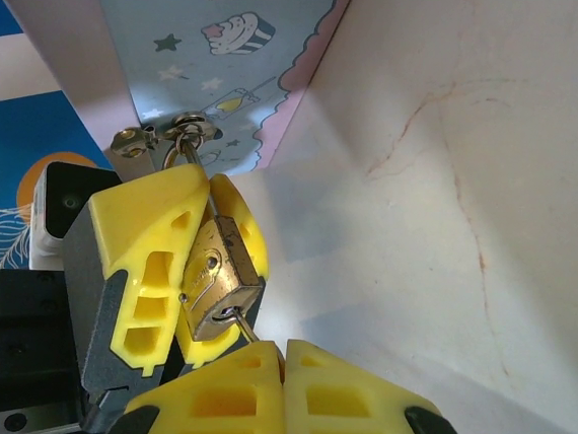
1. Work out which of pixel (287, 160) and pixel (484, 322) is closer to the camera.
Pixel (484, 322)
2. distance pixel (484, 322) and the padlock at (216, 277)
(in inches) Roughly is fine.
Around 3 in
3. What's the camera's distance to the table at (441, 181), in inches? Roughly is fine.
Around 3 in
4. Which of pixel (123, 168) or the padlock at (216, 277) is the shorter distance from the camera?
The padlock at (216, 277)
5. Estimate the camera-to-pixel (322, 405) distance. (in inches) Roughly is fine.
Around 3 in
